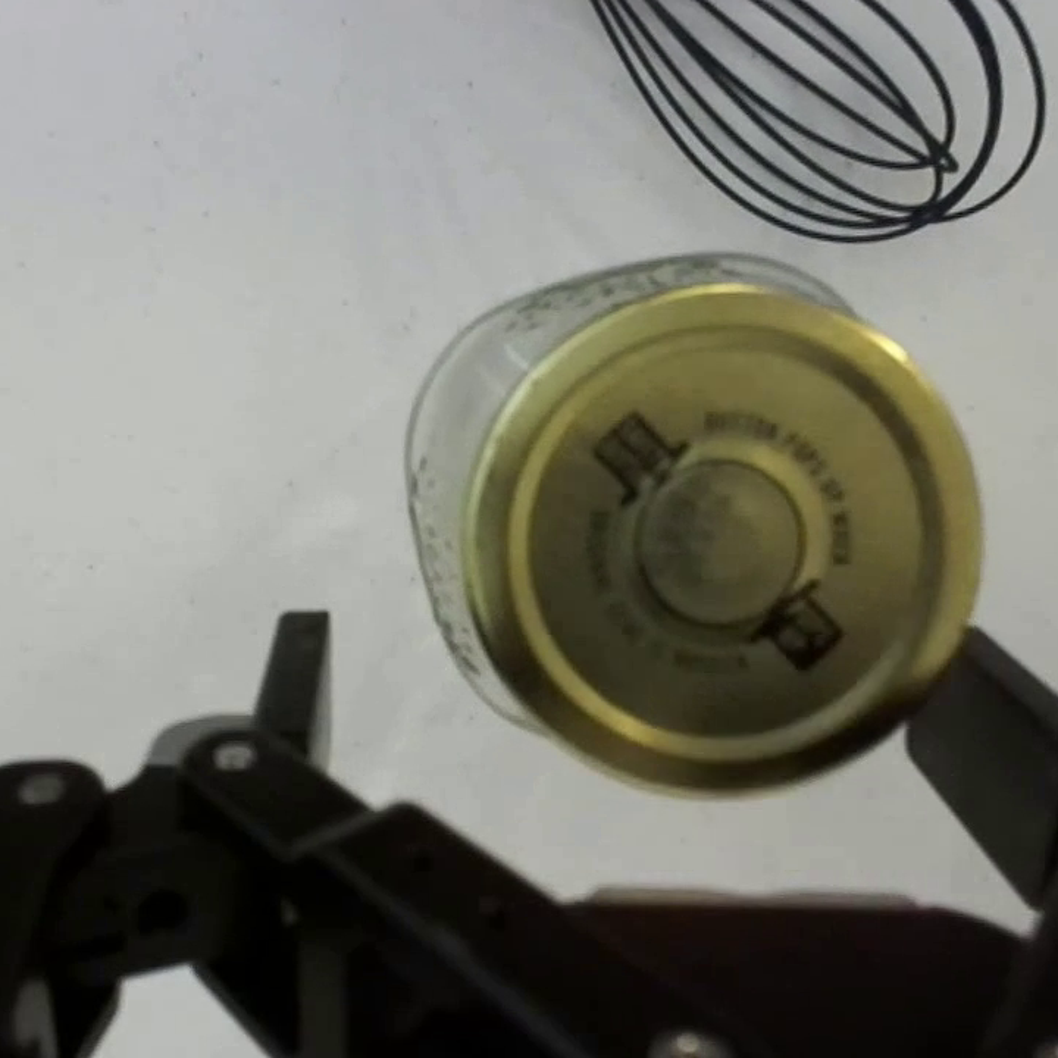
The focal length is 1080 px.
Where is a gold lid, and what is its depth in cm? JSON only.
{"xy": [723, 548], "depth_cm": 12.3}
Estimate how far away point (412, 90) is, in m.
0.296
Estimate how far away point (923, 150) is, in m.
0.286
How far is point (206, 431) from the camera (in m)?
0.317
